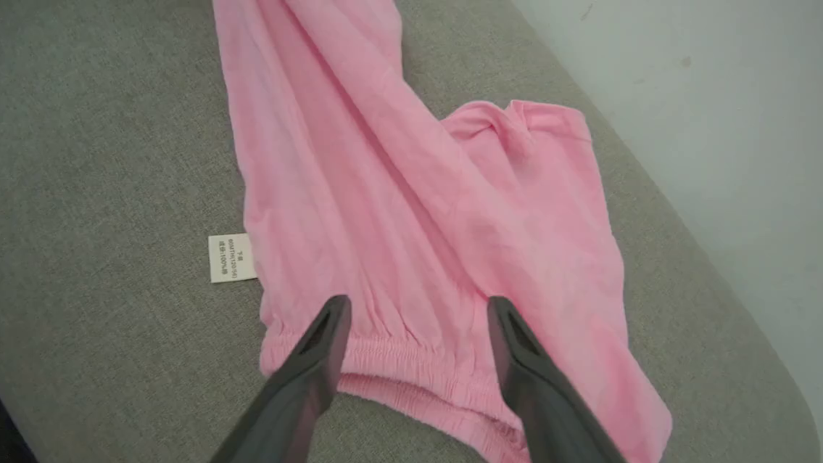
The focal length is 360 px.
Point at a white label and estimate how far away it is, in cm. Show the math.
Position in the image: (230, 247)
Edge pixels: (229, 234), (233, 280)
Size in pixels = sqrt((233 - 229)^2 + (280 - 234)^2) = 46 px
Actual size ≈ 2.5 cm
Distance from the camera = focal length * actual size / size in pixels = 360 * 2.5 / 46 = 19.6 cm
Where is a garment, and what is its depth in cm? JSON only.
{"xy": [418, 212], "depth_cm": 22.0}
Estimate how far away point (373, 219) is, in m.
0.211
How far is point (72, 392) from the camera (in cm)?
16.6
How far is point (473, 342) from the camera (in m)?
0.203
